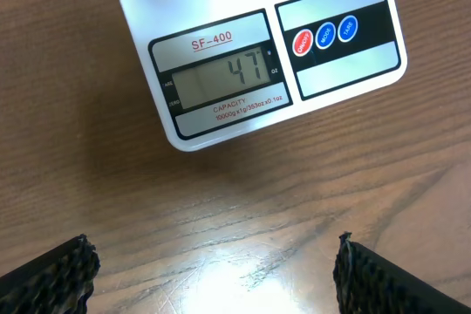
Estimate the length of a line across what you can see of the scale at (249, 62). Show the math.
Real size ≈ 15.1 cm
Edges: (146, 75), (402, 75)
Apparent size = 402 - 146 = 256 px
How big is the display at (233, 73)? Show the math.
Real size ≈ 5.1 cm
Edges: (177, 92), (265, 63)
Apparent size = √((265 - 177)² + (92 - 63)²) = 93 px
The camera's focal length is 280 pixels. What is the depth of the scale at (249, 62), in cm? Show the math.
Depth = focal length · real size / apparent size = 280 · 15.1 / 256 = 16.5 cm
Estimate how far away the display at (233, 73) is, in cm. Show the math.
Depth = focal length · real size / apparent size = 280 · 5.1 / 93 = 15.4 cm
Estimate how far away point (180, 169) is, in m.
0.17
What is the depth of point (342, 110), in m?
0.18
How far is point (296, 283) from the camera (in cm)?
17.2
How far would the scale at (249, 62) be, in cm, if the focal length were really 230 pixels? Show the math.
Depth = focal length · real size / apparent size = 230 · 15.1 / 256 = 13.6 cm
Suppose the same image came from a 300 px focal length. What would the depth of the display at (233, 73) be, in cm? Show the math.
Depth = focal length · real size / apparent size = 300 · 5.1 / 93 = 16.5 cm
